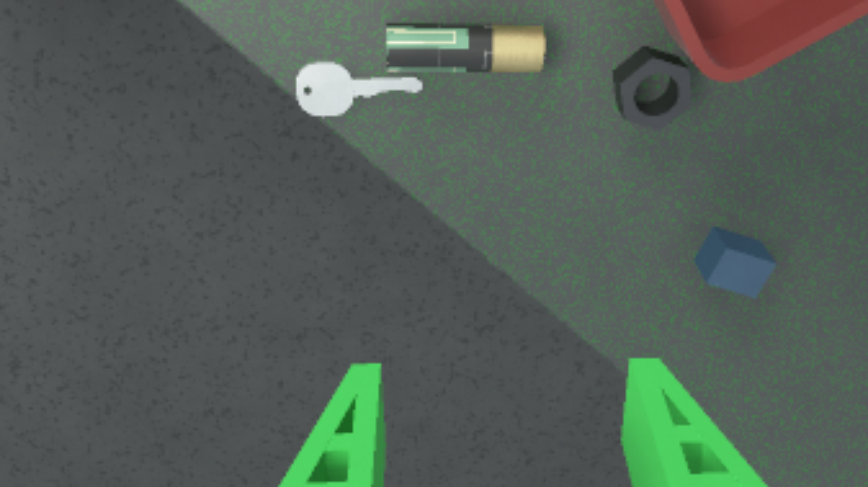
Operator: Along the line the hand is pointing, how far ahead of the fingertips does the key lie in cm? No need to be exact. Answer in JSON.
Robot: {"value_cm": 29}
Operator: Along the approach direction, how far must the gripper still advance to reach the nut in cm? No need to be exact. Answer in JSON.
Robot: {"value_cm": 29}
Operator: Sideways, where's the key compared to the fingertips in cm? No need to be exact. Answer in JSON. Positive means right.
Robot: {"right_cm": -5}
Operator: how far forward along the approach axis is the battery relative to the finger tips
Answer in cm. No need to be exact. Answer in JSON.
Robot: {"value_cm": 27}
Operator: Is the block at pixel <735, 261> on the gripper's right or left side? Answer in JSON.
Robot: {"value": "right"}
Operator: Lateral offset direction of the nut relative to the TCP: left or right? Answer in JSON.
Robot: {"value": "right"}
